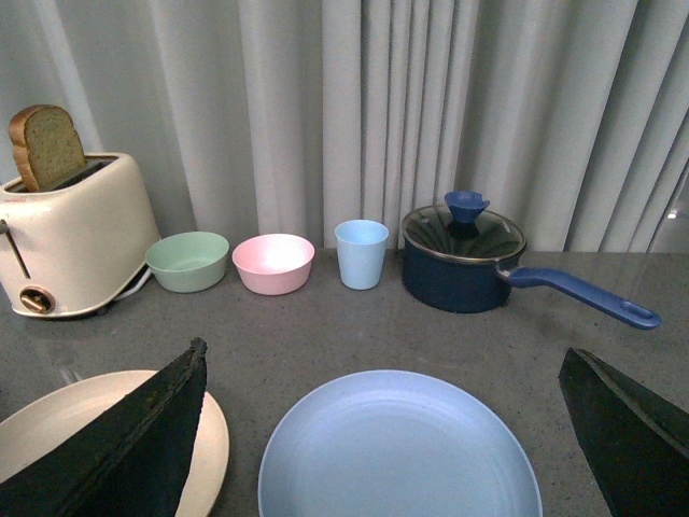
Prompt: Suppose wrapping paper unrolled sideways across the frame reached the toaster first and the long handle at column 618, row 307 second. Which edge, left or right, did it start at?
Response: Left.

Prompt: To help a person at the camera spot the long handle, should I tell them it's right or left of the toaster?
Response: Right.

